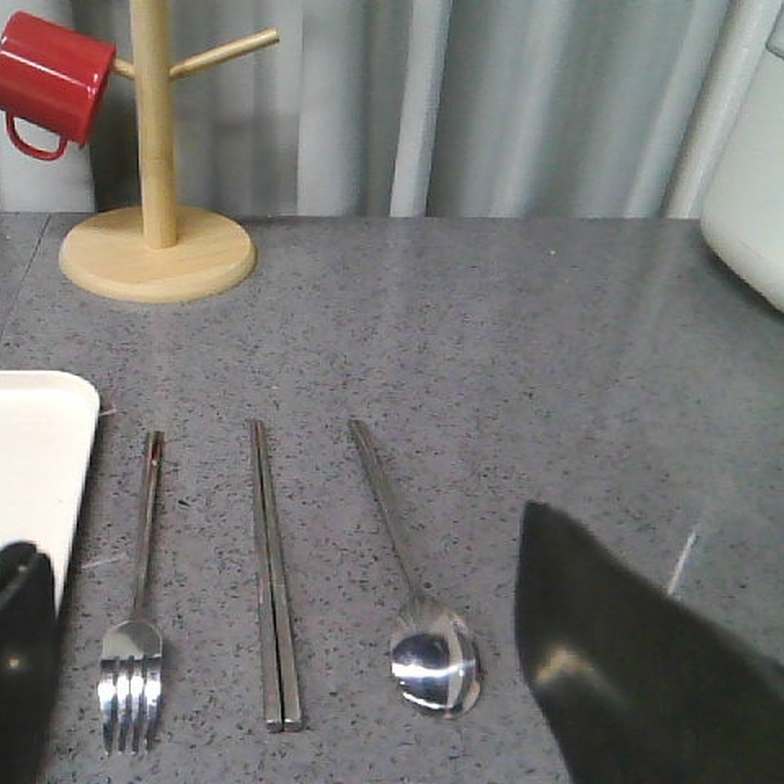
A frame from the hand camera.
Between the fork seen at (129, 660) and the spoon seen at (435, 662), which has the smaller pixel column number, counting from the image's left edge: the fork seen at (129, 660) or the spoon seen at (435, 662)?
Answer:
The fork.
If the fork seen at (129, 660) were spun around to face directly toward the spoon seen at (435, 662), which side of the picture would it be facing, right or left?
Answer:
Right.
